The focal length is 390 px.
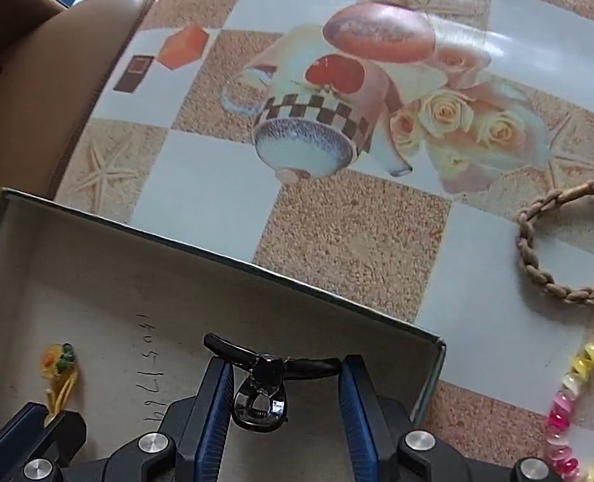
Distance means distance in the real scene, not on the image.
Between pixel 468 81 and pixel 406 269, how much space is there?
88mm

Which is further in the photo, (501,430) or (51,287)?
(51,287)

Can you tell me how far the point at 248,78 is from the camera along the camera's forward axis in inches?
6.96

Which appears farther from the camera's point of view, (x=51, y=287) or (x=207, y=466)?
(x=51, y=287)

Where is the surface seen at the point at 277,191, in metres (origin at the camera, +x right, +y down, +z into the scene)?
(-0.008, -0.020, 0.160)

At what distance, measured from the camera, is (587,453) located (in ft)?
0.34

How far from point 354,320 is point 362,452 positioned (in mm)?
61

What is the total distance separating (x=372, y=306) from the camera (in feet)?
0.46

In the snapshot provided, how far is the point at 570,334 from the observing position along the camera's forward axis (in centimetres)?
11.8

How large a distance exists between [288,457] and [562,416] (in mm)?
105

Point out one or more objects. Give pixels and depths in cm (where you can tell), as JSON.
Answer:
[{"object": "braided bracelet", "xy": [581, 244]}, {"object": "small black hair clip", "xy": [263, 390], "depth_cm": 11.7}, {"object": "hair tie", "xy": [62, 378]}, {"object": "checkered tablecloth", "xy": [358, 231], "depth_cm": 14.8}]

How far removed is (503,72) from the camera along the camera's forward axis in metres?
0.14

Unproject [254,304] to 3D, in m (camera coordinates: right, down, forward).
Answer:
(-0.016, 0.024, 0.145)

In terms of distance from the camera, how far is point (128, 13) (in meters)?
0.41

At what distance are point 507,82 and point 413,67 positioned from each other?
43 millimetres

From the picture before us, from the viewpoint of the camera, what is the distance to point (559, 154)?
0.13m

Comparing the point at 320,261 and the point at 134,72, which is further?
the point at 134,72

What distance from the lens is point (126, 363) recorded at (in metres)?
0.15
